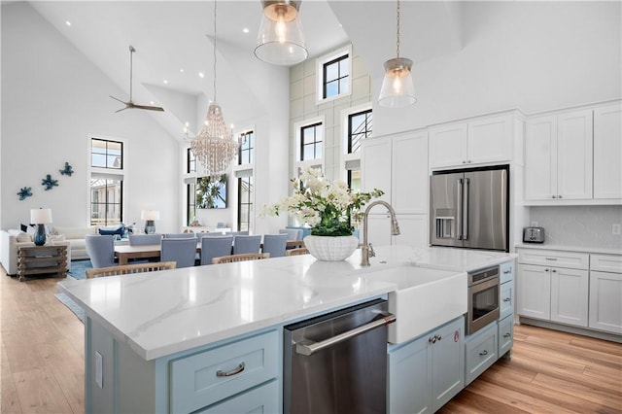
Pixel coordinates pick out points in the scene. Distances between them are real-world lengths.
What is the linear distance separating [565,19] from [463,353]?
12.8 ft

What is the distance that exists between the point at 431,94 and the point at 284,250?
9.85 feet

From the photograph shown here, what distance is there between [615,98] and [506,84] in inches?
43.0

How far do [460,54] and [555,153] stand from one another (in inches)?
70.2

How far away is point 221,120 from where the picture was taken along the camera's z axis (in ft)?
20.6

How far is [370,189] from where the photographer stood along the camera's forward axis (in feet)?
17.3

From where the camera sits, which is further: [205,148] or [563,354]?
[205,148]

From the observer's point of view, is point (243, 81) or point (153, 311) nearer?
point (153, 311)

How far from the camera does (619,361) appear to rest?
292cm

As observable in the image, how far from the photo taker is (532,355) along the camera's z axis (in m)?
3.01

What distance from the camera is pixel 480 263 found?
2.33m

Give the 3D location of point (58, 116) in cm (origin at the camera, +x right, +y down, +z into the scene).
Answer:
(-645, -232, 923)

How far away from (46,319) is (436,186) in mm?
4623

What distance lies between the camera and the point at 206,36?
6965mm

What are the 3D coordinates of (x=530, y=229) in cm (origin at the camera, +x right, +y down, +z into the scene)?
(244, 25, 402)

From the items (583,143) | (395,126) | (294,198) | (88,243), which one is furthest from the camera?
(395,126)

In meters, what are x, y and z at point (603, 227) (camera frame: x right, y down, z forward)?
(3.02, 0.22, 3.73)

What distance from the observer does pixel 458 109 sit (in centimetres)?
471

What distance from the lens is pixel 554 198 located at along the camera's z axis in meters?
3.81

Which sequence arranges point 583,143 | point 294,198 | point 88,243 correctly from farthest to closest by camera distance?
point 88,243, point 583,143, point 294,198

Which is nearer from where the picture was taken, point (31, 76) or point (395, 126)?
point (395, 126)

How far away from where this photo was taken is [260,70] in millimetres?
7832

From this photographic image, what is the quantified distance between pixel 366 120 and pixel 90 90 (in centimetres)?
764
